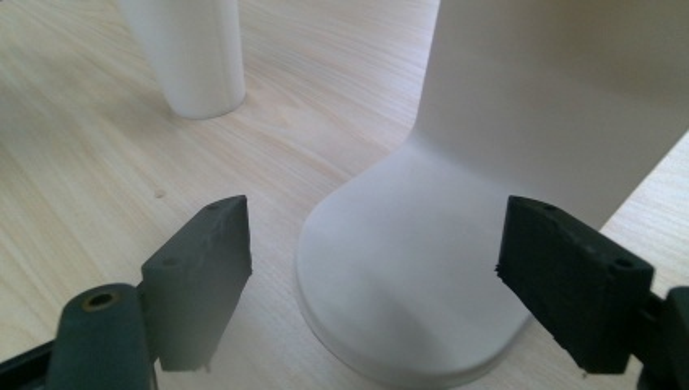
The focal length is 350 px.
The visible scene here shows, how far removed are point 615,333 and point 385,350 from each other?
0.260ft

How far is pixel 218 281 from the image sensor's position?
0.07 metres

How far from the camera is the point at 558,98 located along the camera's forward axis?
0.449 ft

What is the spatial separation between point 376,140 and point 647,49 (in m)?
0.14

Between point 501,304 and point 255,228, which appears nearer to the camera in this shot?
point 501,304

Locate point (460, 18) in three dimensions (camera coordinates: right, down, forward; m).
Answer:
(0.050, -0.075, 0.150)

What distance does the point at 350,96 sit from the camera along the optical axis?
263mm

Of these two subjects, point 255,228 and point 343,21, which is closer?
point 255,228

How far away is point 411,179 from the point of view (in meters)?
0.19

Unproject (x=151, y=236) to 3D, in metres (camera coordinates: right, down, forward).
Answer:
(-0.095, 0.021, 0.175)

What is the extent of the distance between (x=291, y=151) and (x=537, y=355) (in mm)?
163

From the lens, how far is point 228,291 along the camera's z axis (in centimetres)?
7.9

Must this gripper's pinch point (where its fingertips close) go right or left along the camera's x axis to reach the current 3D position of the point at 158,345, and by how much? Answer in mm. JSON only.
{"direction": "left", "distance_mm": 42}

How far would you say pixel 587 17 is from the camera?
0.390 feet

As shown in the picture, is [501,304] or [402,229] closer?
[501,304]

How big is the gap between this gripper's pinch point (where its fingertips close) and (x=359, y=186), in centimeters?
7.5

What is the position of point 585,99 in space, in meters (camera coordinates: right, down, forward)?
(0.090, -0.035, 0.131)

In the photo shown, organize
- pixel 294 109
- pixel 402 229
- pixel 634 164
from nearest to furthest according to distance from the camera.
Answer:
pixel 634 164 < pixel 402 229 < pixel 294 109

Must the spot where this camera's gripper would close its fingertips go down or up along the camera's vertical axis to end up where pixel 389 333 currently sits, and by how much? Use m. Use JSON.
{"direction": "down", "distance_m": 0.047}

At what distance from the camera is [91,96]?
26.2cm

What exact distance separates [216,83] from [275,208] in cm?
10.3

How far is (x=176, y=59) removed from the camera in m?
0.21

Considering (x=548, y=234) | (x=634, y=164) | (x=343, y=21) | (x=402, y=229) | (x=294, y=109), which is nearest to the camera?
(x=548, y=234)

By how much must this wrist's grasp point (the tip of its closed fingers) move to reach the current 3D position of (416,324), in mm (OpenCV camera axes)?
(19, 44, 24)

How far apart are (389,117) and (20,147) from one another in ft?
0.77

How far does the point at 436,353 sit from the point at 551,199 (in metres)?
0.09

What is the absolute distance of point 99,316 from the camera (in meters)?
0.05
